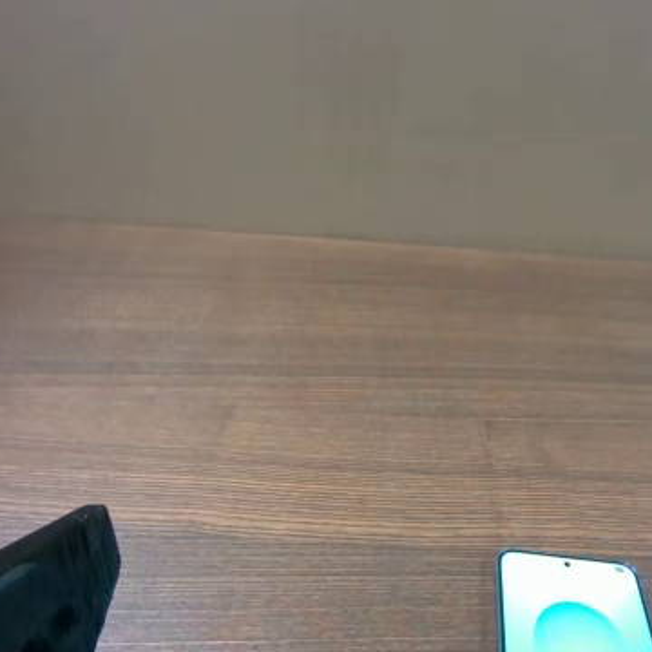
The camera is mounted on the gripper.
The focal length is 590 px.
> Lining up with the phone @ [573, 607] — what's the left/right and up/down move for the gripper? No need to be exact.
Right: 8 cm and down: 16 cm
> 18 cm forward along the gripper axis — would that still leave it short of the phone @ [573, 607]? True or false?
False
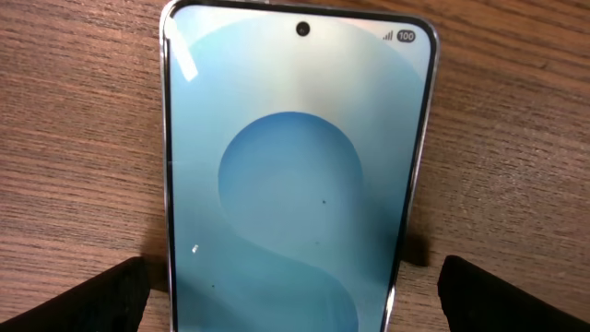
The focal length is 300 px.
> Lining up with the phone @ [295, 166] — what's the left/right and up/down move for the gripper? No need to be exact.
Right: 0 cm and up: 3 cm
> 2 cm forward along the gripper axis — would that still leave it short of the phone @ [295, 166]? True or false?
False
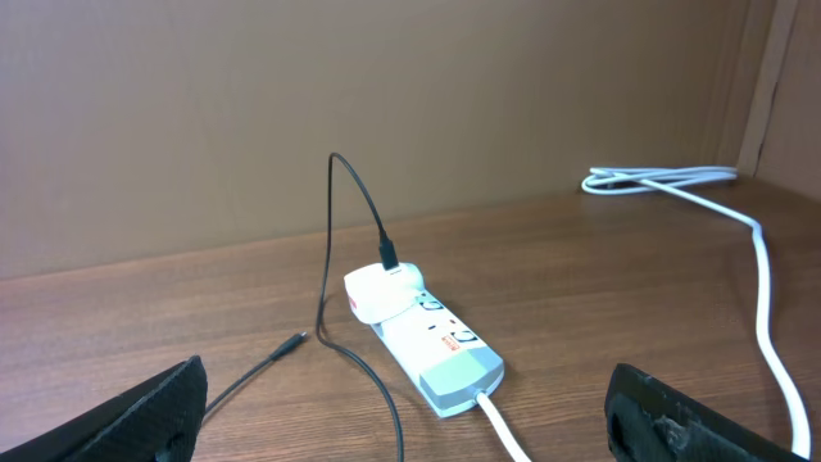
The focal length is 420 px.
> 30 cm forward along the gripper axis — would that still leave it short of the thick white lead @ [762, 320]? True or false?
False
